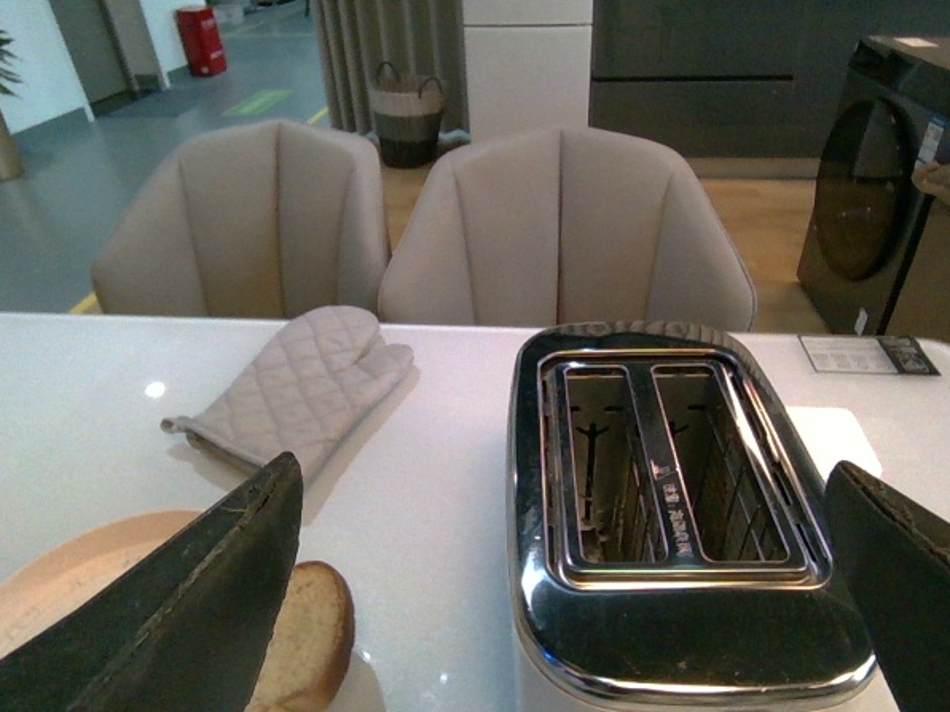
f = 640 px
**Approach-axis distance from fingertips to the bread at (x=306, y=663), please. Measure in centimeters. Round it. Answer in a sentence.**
Depth-wise, along the approach, the bread at (x=306, y=663) lies in front of the fingers by 14 centimeters.

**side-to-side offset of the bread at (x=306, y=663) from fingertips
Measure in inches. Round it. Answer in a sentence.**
Measured left/right from the fingertips, the bread at (x=306, y=663) sits 5 inches to the left.

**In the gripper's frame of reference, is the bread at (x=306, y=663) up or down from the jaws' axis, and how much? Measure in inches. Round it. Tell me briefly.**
Move 11 inches down.

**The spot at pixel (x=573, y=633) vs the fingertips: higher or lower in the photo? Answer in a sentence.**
In the photo, the spot at pixel (x=573, y=633) appears lower than the fingertips.

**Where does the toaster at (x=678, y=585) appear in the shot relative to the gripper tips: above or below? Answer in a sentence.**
The toaster at (x=678, y=585) appears below the gripper tips in the shot.

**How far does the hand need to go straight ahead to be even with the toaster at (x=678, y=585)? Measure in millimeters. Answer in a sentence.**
Measured along the approach axis, the fingertips are short of the toaster at (x=678, y=585) by 99 millimeters.

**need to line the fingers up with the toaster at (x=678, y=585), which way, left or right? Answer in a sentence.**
Aligning the TCP with the toaster at (x=678, y=585) requires a shift to the right.

